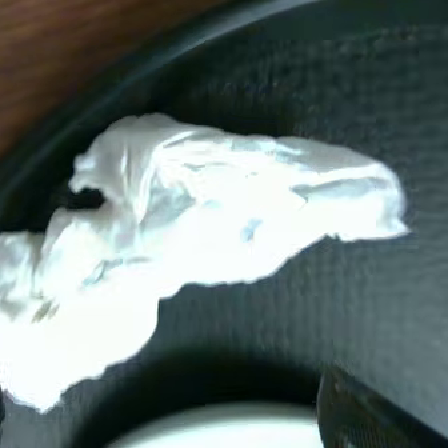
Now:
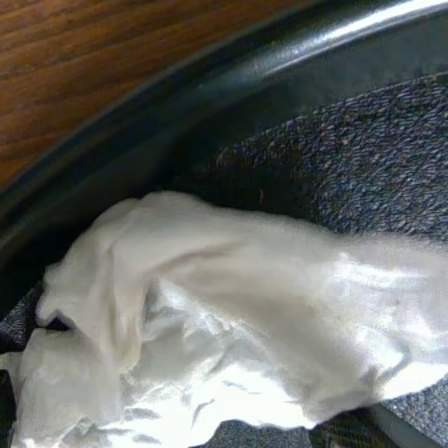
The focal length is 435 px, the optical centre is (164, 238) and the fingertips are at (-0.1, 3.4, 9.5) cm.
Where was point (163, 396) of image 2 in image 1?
[154, 241]
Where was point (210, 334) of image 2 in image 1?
[190, 197]
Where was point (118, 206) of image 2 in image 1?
[123, 119]
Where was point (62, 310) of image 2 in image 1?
[88, 186]
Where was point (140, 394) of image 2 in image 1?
[140, 244]
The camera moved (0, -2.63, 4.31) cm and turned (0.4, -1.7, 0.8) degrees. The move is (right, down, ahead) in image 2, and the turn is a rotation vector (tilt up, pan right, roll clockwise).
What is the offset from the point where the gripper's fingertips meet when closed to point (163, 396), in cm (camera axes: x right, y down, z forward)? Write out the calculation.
In image 1: (154, 241)
Lens distortion: small
Corrected for the turn = (154, 241) rotated by (-0.4, 1.7, -0.8) degrees = (167, 244)
Disparity in y = 244 − 396 = -152 px
Pixels from centre = 244 − 238 = 6 px
Depth = (focal length × move down − pixels from centre × move ahead) / disparity = (435 × (-2.63) − 6 × 4.31) / (-152) = (-1144.05 − 25.86) / (-152) = -1169.91 / (-152) = 7.7 cm
Right of the camera = (x − centre x) × depth / focal length = (163 − 164) × 7.7 / 435 = 0.0 cm
Down from the camera = (y − centre y) × depth / focal length = (396 − 238) × 7.7 / 435 = 2.8 cm
From the fingertips = (right, down, depth) − fingertips = (0.0, 2.8, 7.7) − (-0.1, 3.4, 9.5) = (0.1, -0.6, -1.8) cm
Between the fingers? maybe
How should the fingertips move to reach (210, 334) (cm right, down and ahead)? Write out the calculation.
In image 1: (190, 197)
Lens distortion: small
Corrected for the turn = (190, 197) rotated by (-0.4, 1.7, -0.8) degrees = (202, 200)
Disparity in y = 200 − 334 = -134 px
Pixels from centre = 200 − 238 = -38 px
Depth = (focal length × move down − pixels from centre × move ahead) / disparity = (435 × (-2.63) − (-38) × 4.31) / (-134) = (-1144.05 − (-163.78)) / (-134) = -980.27 / (-134) = 7.3 cm
Right of the camera = (x − centre x) × depth / focal length = (210 − 164) × 7.3 / 435 = 0.8 cm
Down from the camera = (y − centre y) × depth / focal length = (334 − 238) × 7.3 / 435 = 1.6 cm
From the fingertips = (right, down, depth) − fingertips = (0.8, 1.6, 7.3) − (-0.1, 3.4, 9.5) = (0.9, -1.8, -2.2) cm
Between the fingers? no
